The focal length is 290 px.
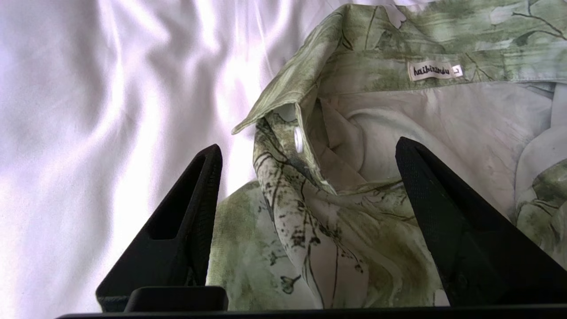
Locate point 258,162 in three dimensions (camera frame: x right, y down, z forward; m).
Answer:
(-0.011, -0.001, 0.152)

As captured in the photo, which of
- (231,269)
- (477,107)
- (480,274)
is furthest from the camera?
(477,107)

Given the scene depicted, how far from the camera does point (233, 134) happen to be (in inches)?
7.21

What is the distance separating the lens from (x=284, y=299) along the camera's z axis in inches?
4.99

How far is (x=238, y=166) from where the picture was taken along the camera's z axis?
0.181 meters

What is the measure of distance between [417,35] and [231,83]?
16.2 centimetres

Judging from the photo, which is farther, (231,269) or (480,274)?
(231,269)

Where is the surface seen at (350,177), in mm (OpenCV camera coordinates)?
(43, 8, 178)

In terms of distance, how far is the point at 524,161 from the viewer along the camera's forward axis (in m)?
0.238

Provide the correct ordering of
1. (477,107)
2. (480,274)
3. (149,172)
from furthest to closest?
(477,107) → (149,172) → (480,274)

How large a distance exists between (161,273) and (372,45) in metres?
0.206

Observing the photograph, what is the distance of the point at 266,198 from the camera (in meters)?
0.144

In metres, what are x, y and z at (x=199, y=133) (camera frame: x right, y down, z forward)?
(-0.054, -0.021, 0.194)

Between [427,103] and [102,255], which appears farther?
[427,103]

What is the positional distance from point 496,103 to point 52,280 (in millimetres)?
358

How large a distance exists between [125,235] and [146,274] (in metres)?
0.109

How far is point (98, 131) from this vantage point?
0.178 meters

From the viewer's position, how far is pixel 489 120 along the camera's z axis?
254 millimetres

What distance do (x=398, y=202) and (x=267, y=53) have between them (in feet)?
0.439

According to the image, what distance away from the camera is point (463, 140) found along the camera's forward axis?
0.232 meters

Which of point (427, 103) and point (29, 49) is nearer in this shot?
point (29, 49)

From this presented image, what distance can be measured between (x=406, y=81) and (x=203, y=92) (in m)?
0.156

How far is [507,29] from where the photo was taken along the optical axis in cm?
25.3
